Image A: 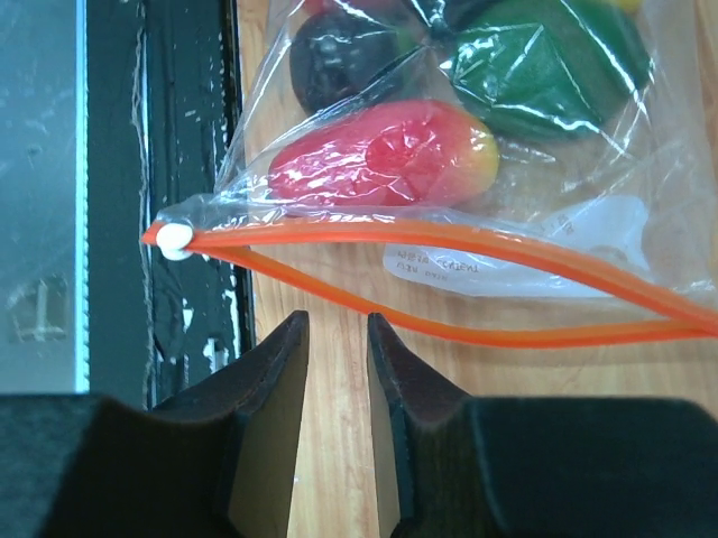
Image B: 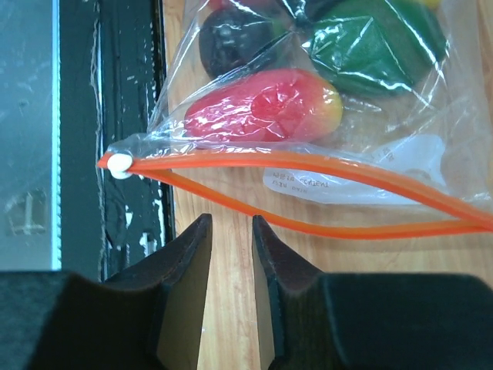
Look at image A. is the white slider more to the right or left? left
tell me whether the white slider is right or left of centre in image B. left
